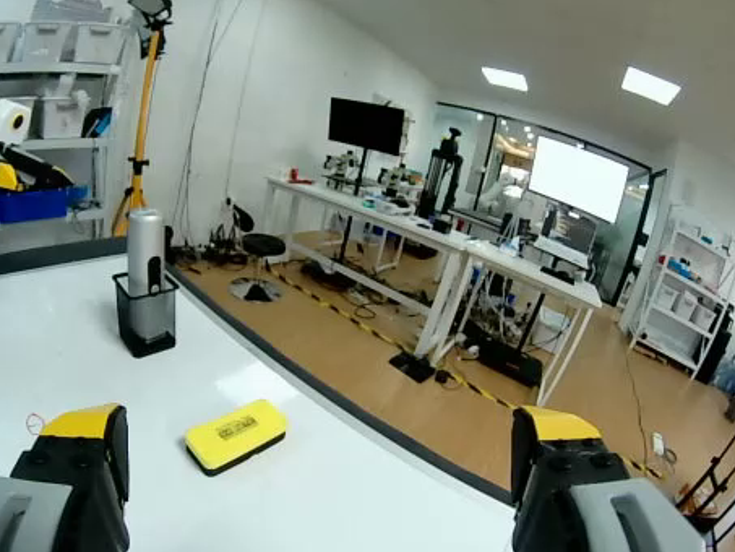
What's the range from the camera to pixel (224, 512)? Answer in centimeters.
24
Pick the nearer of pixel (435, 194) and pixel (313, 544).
pixel (313, 544)
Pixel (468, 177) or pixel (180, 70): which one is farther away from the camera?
pixel (468, 177)
